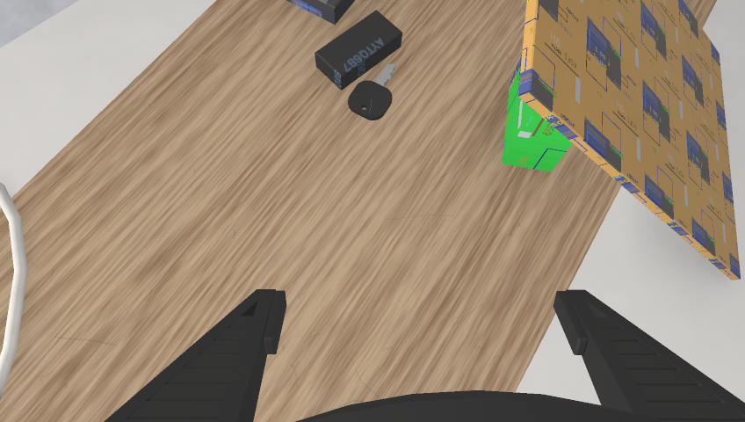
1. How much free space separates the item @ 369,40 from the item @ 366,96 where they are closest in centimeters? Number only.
0.5
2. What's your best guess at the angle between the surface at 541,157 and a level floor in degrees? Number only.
90
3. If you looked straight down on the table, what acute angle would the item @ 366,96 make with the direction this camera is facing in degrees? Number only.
25
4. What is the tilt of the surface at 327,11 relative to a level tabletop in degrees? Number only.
90
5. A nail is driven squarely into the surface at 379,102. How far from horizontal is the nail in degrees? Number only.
90
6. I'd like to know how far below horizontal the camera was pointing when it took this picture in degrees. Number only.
67
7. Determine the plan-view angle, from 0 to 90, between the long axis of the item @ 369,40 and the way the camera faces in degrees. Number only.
43
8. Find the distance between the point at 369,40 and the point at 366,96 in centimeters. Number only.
3.7
